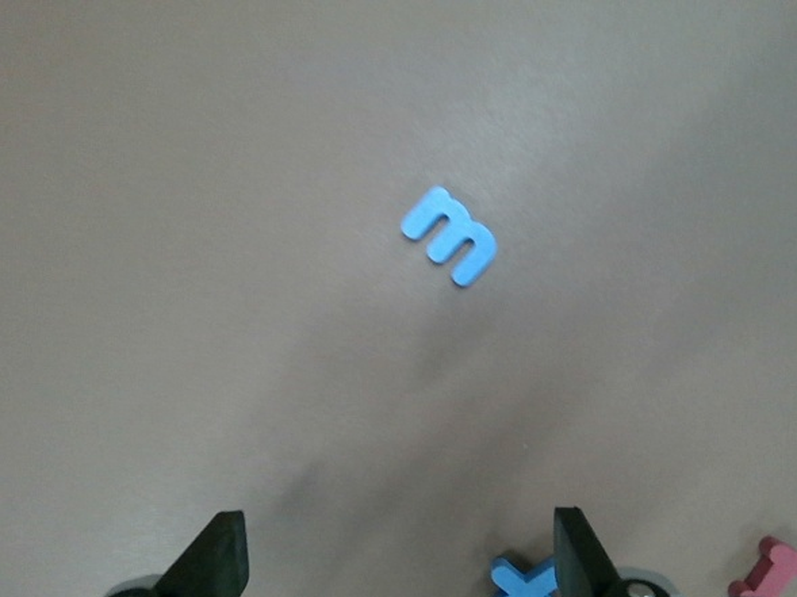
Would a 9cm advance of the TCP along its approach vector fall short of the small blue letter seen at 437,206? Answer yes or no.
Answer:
no
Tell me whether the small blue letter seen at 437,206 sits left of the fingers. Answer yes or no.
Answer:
no
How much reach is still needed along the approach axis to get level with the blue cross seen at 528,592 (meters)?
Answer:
0.048m
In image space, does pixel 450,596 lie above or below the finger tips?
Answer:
below
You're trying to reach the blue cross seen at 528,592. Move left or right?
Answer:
right
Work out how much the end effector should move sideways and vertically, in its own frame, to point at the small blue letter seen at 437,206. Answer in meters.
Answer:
0.012m right, then 0.102m up
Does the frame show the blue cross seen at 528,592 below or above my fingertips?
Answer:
below
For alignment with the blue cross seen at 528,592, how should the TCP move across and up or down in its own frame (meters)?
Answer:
0.050m right, then 0.058m down
